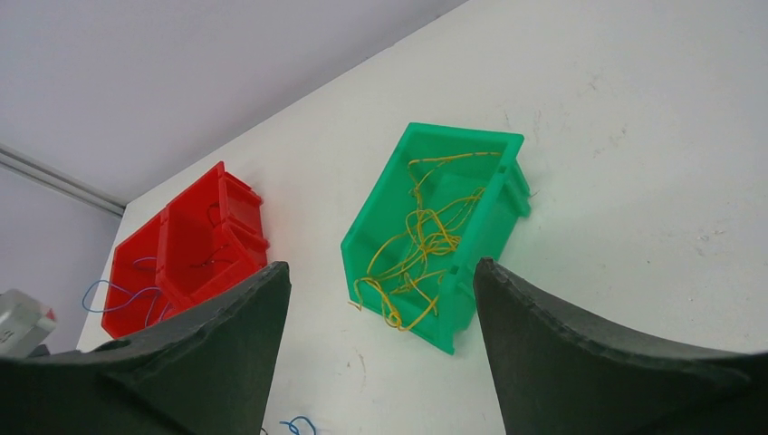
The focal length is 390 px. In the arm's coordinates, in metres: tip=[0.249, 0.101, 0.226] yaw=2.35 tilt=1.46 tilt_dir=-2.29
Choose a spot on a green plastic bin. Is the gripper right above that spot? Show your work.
Green plastic bin: pixel (382, 222)
Going straight down, the gripper lands at: (524, 370)
Error right in the image ≈ -0.097 m
Error up in the image ≈ 0.138 m
Image right, in the arm's axes = (cos(yaw), sin(yaw)) = (cos(2.35), sin(2.35)) = (-0.703, 0.711)
Image up, in the arm's axes = (-sin(yaw), cos(yaw)) = (-0.711, -0.703)
Move = error right × image right + error up × image up = -0.097 × (-0.703, 0.711) + 0.138 × (-0.711, -0.703) = (-0.030, -0.166) m
New position = tip + move = (0.249, 0.101) + (-0.030, -0.166) = (0.219, -0.065) m
Length of the move = √((-0.030)² + (-0.166)²) = 0.169 m
Lined up (within 0.02 m)? 0.169 ≥ 0.02, so no
